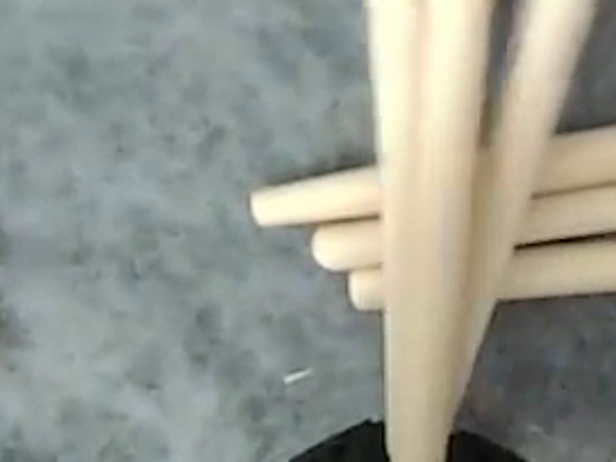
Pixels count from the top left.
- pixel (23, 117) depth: 0.117 metres
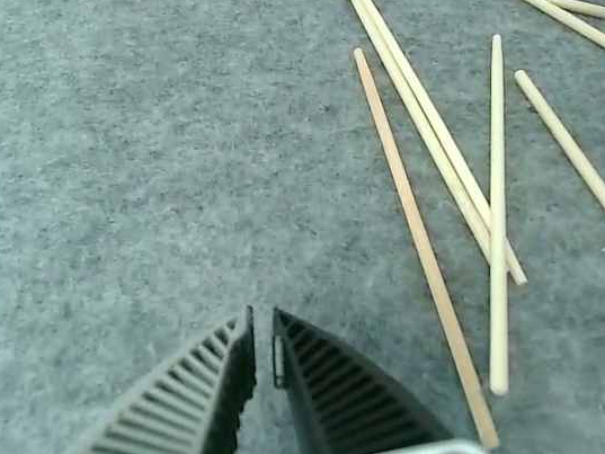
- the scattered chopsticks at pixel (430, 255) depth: 0.200 metres
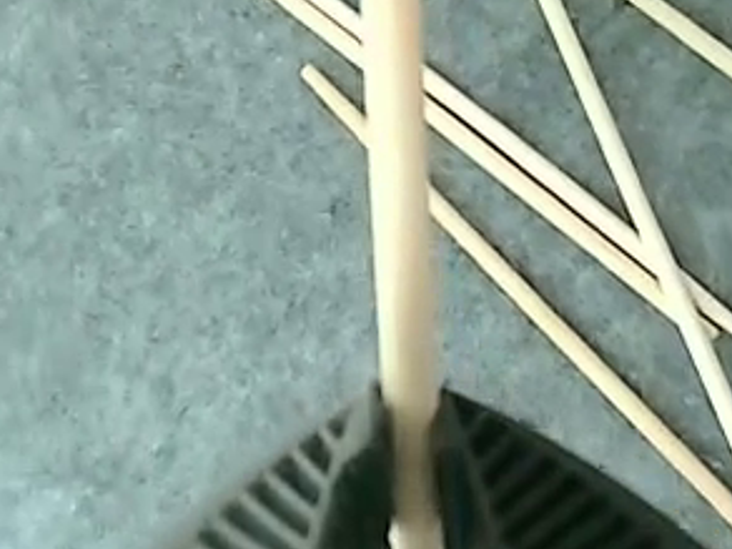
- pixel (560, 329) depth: 0.288 metres
